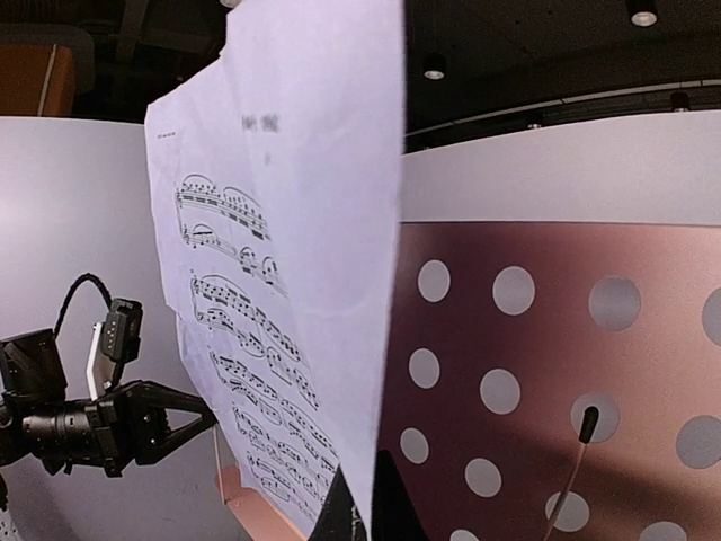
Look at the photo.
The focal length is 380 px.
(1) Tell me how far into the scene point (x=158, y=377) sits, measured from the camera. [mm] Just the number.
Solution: 629
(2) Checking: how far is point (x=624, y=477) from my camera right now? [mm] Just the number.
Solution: 104
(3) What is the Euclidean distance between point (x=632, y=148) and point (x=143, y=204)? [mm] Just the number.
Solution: 807
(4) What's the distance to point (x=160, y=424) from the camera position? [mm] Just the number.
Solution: 285
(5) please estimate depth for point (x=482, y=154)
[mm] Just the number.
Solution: 674
